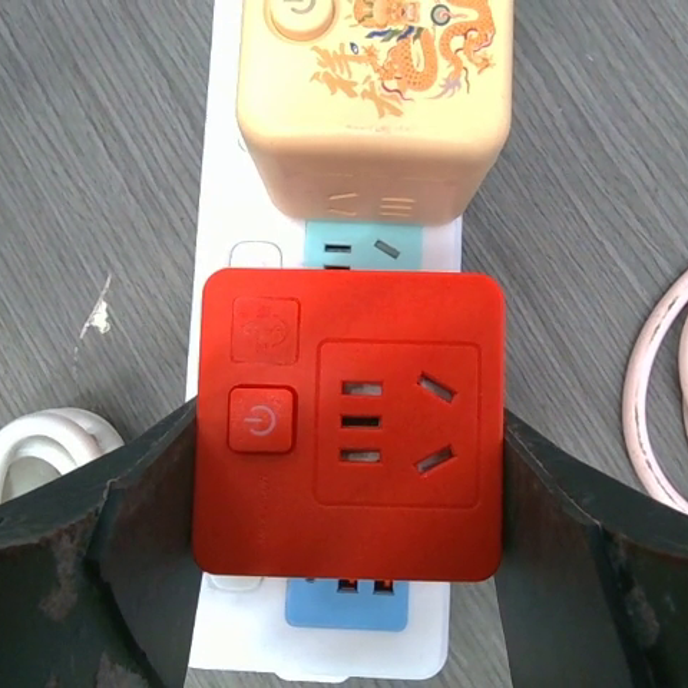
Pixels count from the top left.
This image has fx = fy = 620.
**Compared with the pastel power strip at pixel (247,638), does the orange plug adapter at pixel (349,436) have more room between it and the photo's top edge?**
No

**If a gradient fades the image to black at its top edge, which of the pastel power strip or the orange plug adapter would be dimmed more?**
The orange plug adapter

**Suppose the pastel power strip and the orange plug adapter traded spots. Would the pastel power strip then be farther from the camera than the orange plug adapter?**
No

